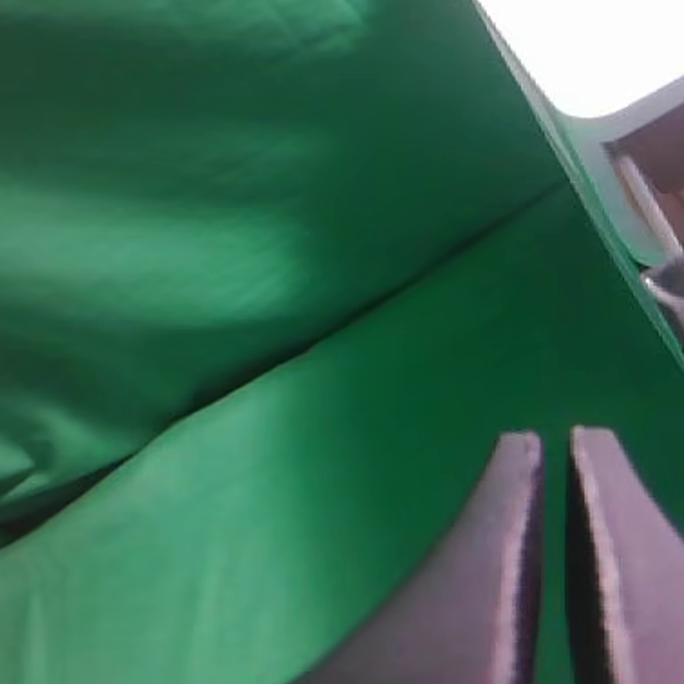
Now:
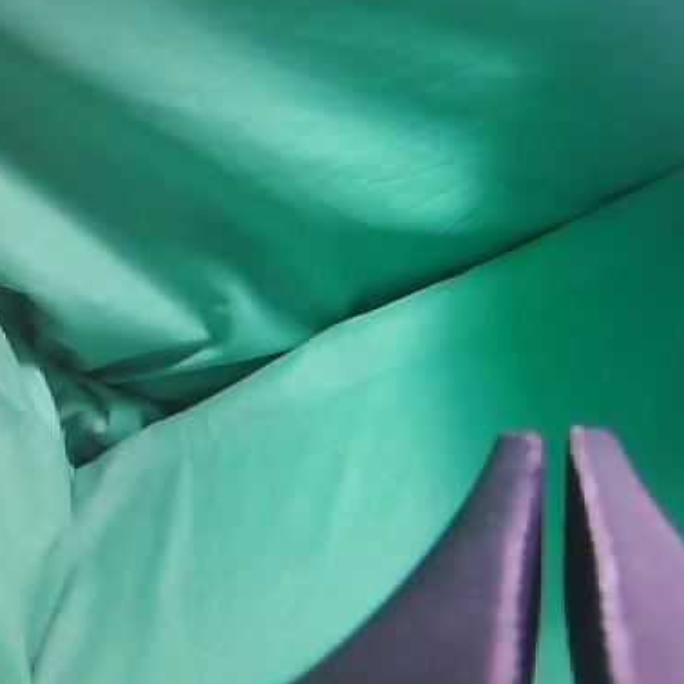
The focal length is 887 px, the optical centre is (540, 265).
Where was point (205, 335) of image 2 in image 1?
[28, 463]
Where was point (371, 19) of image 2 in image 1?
[133, 124]
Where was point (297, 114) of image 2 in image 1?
[72, 234]
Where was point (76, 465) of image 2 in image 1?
out of view
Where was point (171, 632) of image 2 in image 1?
out of view
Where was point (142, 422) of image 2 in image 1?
out of view
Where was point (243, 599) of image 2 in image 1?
out of view
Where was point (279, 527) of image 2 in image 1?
[135, 665]
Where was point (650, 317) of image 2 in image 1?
[503, 385]
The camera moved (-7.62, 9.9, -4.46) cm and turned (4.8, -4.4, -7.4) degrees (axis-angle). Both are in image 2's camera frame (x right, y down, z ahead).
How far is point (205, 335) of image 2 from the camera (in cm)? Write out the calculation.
Same point in image 1: (28, 463)
Lens distortion: small
Without the rotation = (28, 463) rotated by (-4.8, 4.4, 7.4) degrees = (81, 470)
Shift in y = 470 - 335 = 135 px
Pixels from centre = 470 - 265 = 205 px
Depth = (focal length * move down - pixels from centre * move ahead) / shift = (887 * 9.9 - 205 * (-4.46)) / 135 = (8781.3 - (-914.3)) / 135 = 9695.6 / 135 = 71.8 cm
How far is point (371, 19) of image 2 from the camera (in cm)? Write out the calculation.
Same point in image 1: (133, 124)
Lens distortion: small
Without the rotation = (133, 124) rotated by (-4.8, 4.4, 7.4) degrees = (233, 158)
Shift in y = 158 - 19 = 139 px
Pixels from centre = 158 - 265 = -107 px
Depth = (focal length * move down - pixels from centre * move ahead) / shift = (887 * 9.9 - (-107) * (-4.46)) / 139 = (8781.3 - 477.22) / 139 = 8304.08 / 139 = 59.7 cm
